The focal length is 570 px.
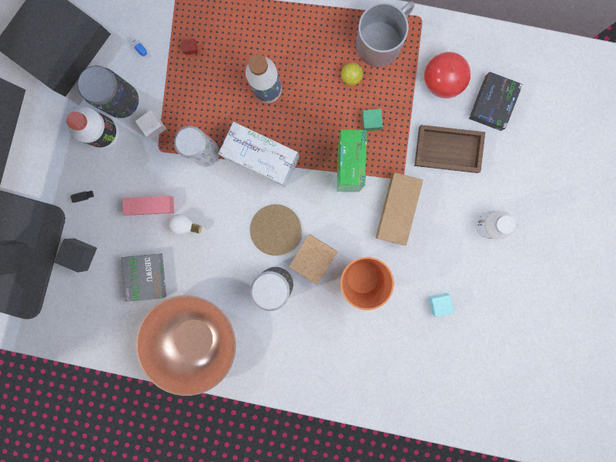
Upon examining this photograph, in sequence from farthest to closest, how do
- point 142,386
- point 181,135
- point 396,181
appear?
point 142,386 → point 396,181 → point 181,135

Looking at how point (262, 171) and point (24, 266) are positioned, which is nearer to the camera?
point (262, 171)

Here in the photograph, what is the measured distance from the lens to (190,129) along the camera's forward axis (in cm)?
93.4

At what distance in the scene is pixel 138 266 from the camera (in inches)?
41.14

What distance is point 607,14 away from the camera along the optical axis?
1.68 meters

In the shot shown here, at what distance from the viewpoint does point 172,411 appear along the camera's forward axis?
6.559 ft

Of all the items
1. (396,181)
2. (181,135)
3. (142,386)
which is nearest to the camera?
(181,135)

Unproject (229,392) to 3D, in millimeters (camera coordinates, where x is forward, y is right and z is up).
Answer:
(1069, -146, -301)

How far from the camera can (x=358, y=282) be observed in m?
1.06

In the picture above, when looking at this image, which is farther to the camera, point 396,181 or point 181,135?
point 396,181

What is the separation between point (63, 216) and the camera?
3.504 ft

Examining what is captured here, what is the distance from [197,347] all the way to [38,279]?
323 mm

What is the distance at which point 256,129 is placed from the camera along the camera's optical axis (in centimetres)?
106.5

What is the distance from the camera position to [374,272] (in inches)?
41.63

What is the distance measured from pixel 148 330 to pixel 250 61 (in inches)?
19.88

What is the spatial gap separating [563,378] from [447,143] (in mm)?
481

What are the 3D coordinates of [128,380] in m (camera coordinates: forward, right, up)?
(2.003, -0.629, -0.524)

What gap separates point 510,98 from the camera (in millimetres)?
1024

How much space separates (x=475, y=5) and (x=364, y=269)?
1.16 m

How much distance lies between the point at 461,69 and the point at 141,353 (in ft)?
2.45

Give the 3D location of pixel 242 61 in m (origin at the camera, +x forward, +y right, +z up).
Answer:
(1.065, -0.121, 0.314)

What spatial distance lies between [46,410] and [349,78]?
65.57 inches

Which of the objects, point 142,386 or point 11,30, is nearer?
point 11,30
